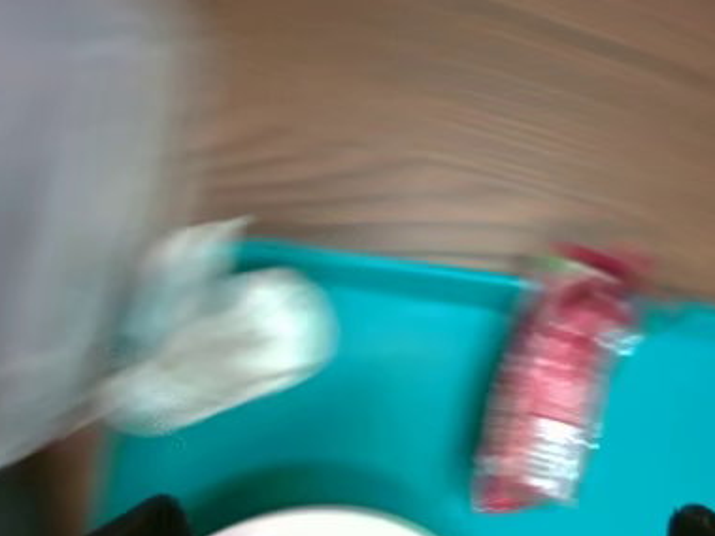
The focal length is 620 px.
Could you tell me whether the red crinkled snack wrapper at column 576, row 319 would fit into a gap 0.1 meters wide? yes
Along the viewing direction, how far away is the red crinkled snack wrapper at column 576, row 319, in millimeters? 291 millimeters
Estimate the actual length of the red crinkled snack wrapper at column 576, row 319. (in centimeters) 13.0 centimeters
